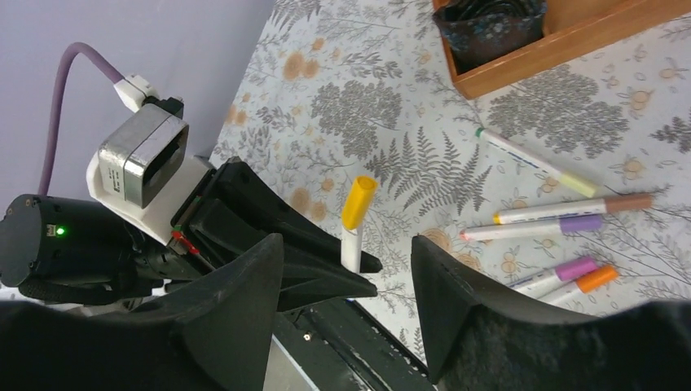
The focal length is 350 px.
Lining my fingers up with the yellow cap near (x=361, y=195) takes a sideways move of 7 millimetres right.
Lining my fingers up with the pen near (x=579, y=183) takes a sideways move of 203 millimetres right.
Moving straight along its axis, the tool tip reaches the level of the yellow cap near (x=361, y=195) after 33 millimetres.
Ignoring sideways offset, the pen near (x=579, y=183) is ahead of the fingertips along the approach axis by 126 millimetres.
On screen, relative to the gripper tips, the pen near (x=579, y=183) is higher.
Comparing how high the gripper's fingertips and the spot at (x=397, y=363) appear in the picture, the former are higher.
